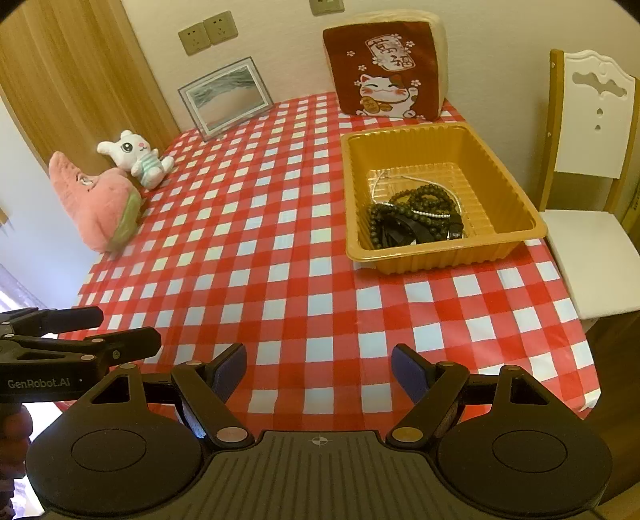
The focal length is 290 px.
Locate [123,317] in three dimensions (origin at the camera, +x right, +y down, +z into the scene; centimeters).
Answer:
(-30.5, 6.3, 38.6)

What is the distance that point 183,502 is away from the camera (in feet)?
0.114

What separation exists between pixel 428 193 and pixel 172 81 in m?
0.842

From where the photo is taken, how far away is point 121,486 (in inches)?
1.33

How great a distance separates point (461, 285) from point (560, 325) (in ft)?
0.408

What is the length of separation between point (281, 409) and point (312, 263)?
18.0cm

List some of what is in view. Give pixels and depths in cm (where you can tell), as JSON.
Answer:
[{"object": "thin silver chain", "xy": [424, 214]}, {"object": "orange plastic tray", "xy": [516, 240], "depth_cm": 24.6}, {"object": "white chair", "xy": [588, 132]}]

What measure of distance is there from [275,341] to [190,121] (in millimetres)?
854

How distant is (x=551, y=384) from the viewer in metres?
0.204

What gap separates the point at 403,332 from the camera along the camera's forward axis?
0.927 feet

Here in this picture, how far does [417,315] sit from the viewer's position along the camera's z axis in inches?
11.42

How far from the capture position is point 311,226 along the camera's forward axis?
16.20 inches

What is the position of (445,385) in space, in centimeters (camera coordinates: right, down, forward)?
(3.6, 3.1, 7.6)

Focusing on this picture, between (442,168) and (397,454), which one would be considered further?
(442,168)

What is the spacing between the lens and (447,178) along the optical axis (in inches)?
16.11

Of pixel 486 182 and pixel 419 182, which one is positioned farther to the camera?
pixel 419 182

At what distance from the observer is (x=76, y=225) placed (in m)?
0.417

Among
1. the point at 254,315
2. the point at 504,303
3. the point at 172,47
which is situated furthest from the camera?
the point at 172,47
